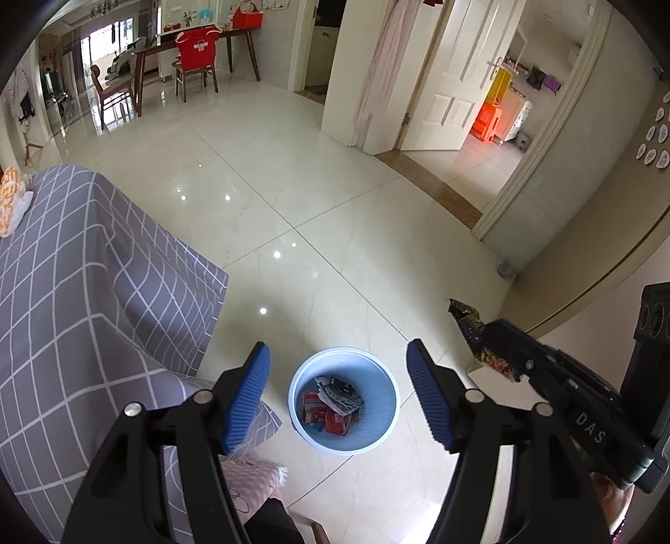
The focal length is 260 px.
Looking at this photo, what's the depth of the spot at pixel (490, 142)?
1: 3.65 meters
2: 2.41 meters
2: 2.41 meters
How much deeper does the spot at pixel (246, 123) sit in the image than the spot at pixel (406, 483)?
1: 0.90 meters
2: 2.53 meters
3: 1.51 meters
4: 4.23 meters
1: 0.90 meters
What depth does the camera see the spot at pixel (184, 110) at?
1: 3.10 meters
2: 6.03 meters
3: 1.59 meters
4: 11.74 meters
3: 1.59 meters
